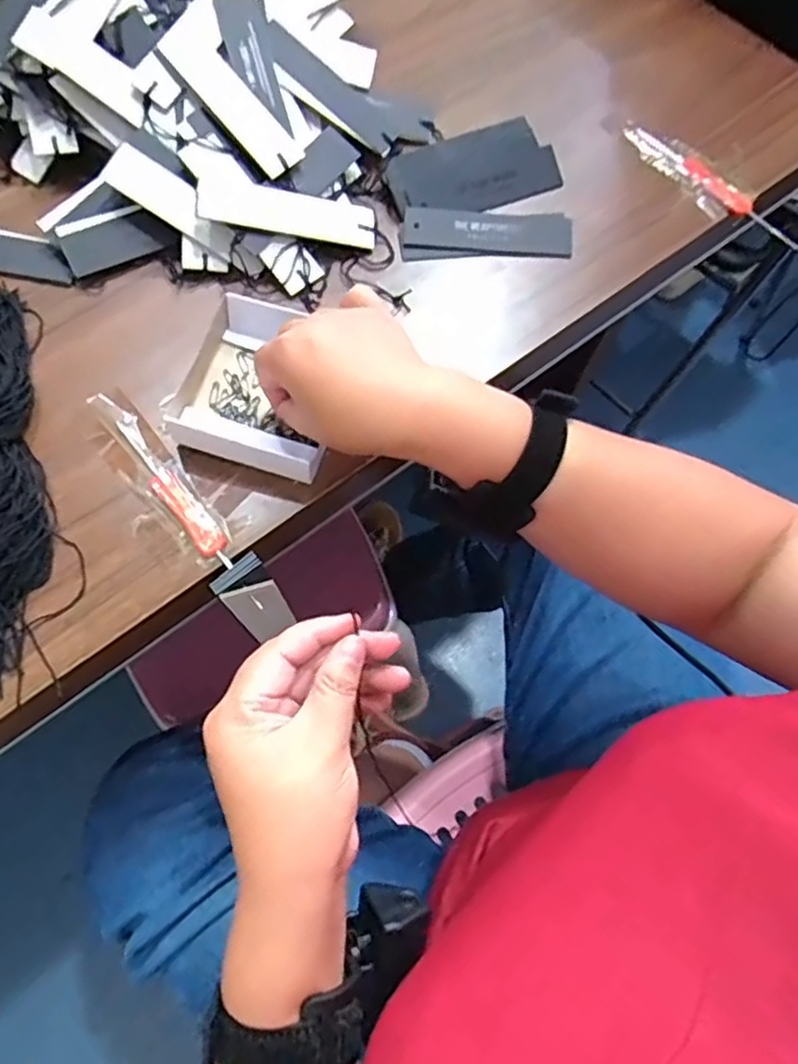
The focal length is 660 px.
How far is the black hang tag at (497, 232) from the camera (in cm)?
50.0
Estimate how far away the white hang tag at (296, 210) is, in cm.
48.1
